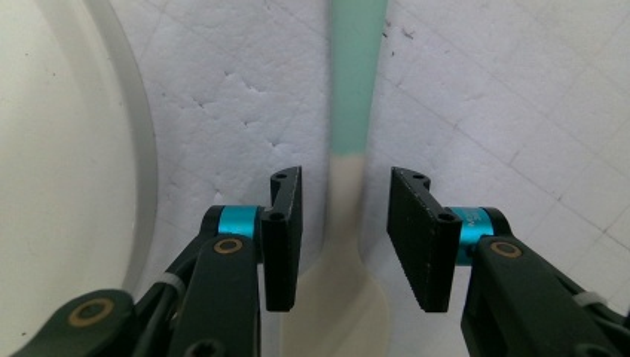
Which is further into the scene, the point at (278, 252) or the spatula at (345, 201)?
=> the spatula at (345, 201)
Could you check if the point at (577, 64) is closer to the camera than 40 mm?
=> no
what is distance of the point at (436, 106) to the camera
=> 103 mm
